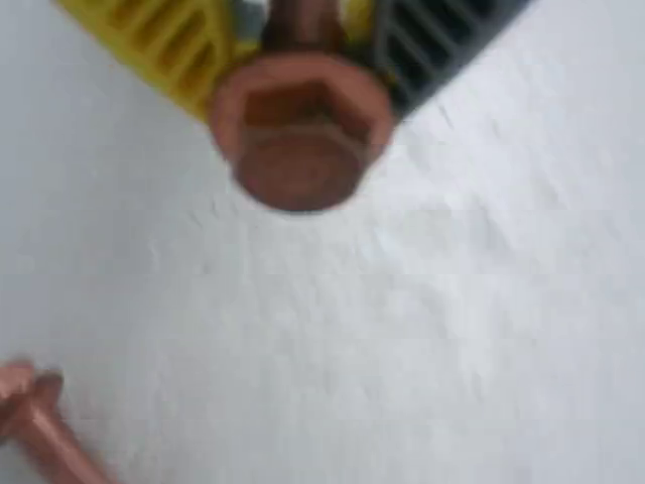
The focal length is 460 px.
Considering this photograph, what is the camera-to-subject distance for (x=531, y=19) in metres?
0.195

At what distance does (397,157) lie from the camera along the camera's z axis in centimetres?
21.6

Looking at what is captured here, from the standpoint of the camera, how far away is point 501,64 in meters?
0.202
